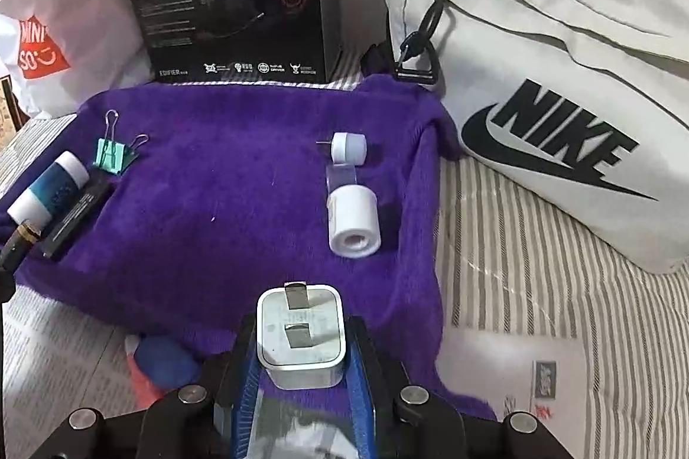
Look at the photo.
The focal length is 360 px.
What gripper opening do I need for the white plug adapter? 1.0 in.
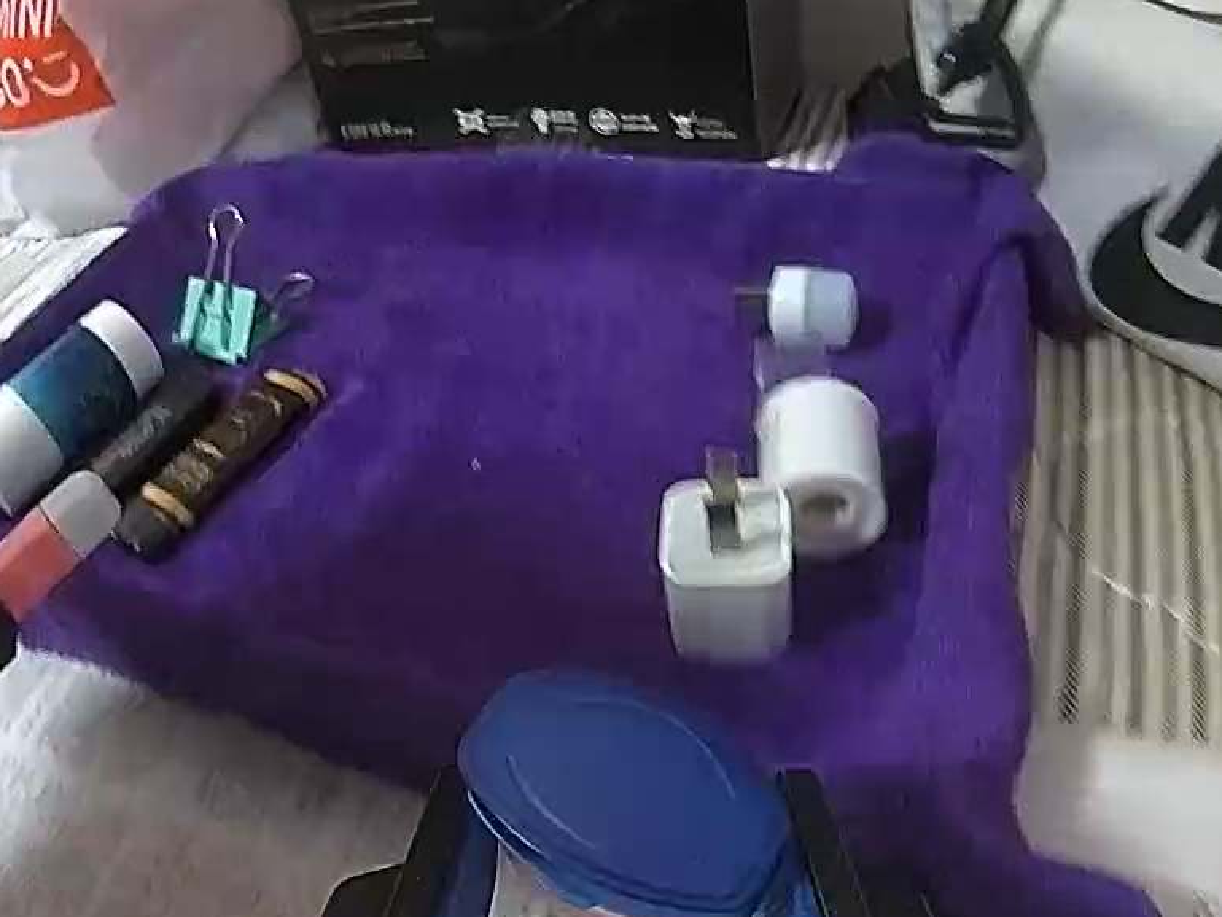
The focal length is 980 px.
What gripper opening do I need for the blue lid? 0.9 in.
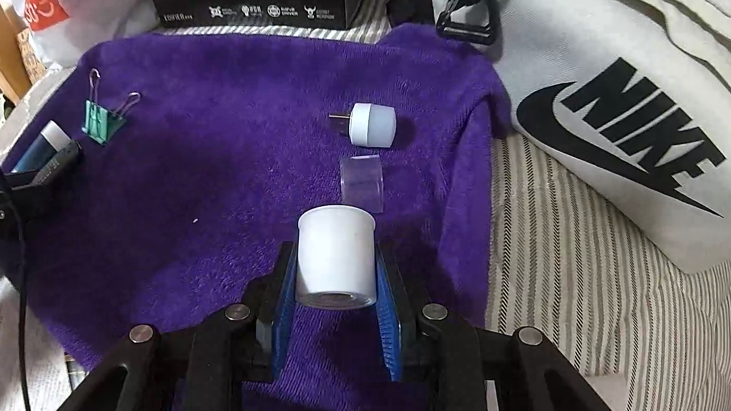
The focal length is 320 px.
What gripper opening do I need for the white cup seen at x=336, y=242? 1.0 in.
